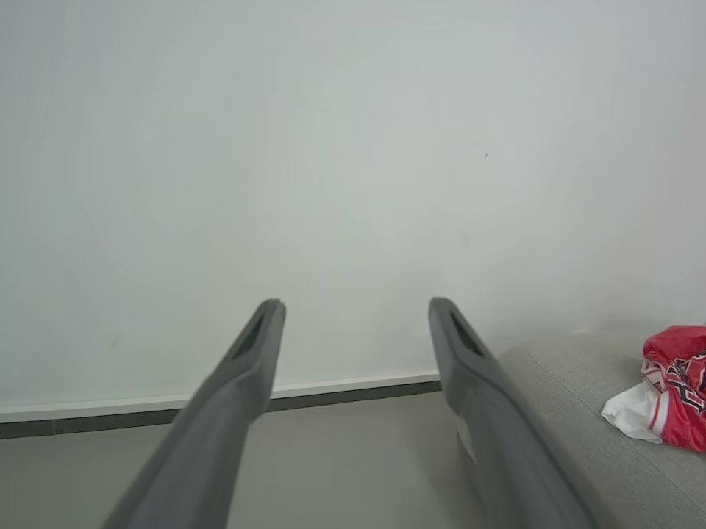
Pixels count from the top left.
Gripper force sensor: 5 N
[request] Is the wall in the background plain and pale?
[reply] Yes, it is.
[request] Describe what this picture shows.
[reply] Two grey gripper fingers reach out in front of a pale wall and a grey floor, with a red and white garment lying on grey upholstered furniture at the right.
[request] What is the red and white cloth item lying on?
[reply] A grey upholstered seat
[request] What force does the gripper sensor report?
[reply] The gripper force sensor reports 5 N.
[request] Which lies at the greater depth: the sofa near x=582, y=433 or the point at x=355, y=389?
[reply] point at x=355, y=389
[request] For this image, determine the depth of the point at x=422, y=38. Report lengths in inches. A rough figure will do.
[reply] 21
